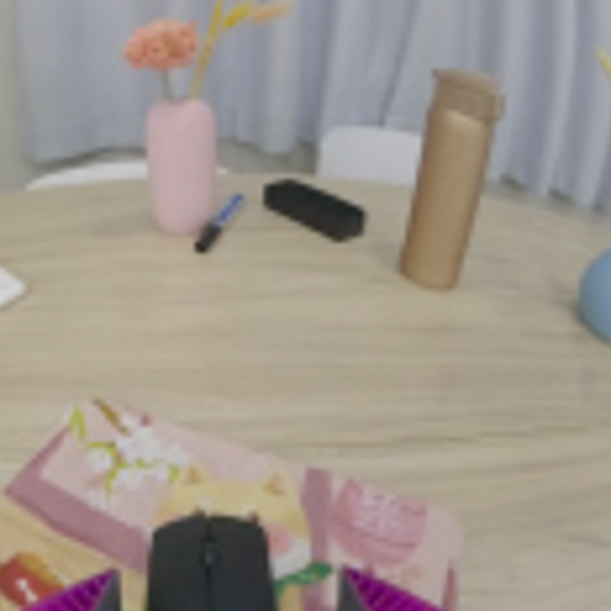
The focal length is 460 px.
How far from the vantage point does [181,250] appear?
1.510 ft

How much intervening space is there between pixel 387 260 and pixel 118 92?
2.499 feet

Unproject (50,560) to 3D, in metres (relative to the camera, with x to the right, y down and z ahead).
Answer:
(-0.128, 0.125, 0.180)

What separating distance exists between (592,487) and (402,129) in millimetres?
984

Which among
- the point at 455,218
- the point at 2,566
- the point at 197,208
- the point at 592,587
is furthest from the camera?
the point at 197,208

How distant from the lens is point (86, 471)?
9.11 inches

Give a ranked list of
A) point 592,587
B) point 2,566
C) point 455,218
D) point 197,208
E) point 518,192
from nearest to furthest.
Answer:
point 2,566 → point 592,587 → point 455,218 → point 197,208 → point 518,192

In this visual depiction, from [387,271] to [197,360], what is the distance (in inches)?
9.21

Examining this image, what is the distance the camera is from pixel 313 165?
44.72 inches

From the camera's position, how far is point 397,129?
3.525 ft

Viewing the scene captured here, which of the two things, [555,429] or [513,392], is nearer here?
[555,429]

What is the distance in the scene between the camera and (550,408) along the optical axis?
34.0 centimetres

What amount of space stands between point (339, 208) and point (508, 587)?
0.417m

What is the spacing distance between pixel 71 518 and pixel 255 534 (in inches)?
4.05

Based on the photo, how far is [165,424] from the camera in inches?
10.63

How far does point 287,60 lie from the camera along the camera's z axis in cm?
85.1

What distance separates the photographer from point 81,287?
0.390 m

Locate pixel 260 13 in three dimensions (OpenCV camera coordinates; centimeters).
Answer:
(-2.6, -26.8, 35.0)

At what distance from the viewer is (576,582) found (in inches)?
8.32

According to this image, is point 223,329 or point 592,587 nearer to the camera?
point 592,587

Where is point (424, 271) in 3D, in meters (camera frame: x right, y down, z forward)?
(0.117, -0.037, 0.445)

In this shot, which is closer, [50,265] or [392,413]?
[392,413]

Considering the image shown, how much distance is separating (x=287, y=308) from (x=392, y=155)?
81.4 cm
